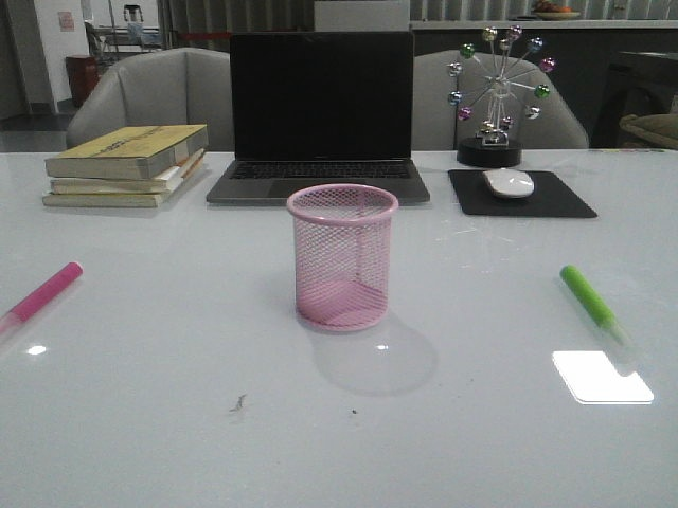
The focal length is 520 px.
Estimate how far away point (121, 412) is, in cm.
34.1
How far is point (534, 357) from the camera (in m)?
0.394
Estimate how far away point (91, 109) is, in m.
1.144
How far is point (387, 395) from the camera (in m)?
0.356
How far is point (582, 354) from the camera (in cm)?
39.7
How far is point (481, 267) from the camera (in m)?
0.530
